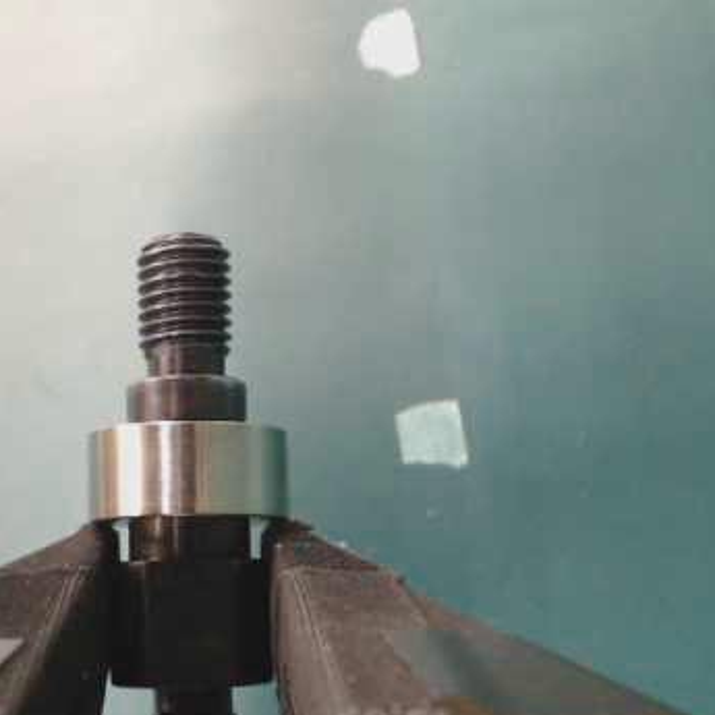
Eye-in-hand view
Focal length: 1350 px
Depth estimate for the washer, please. (Unit: centimetres)
15.7 centimeters.
longest dimension the washer
(Unit: centimetres)
I'd guess 2.3 centimeters.
Please work out how wide the washer is. (Unit: centimetres)
1.1 centimeters or so.
The shaft is how far from the camera? (Unit: centimetres)
That's 16.2 centimeters.
